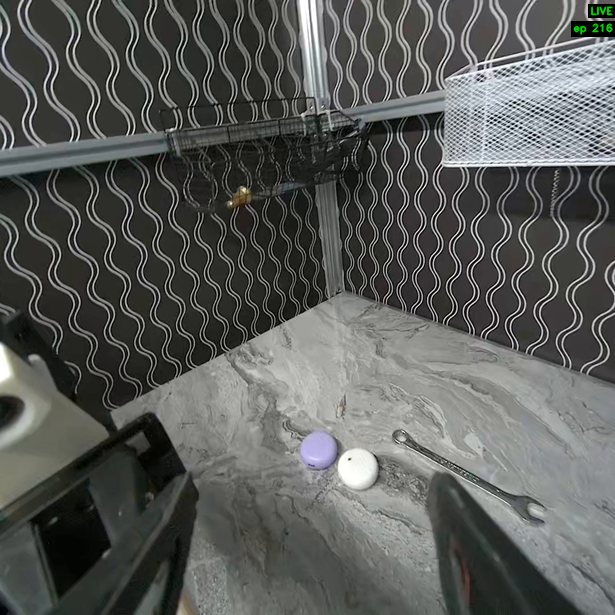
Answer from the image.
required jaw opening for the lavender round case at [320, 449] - 49 mm
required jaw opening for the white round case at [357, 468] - 50 mm
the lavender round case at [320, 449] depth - 445 mm
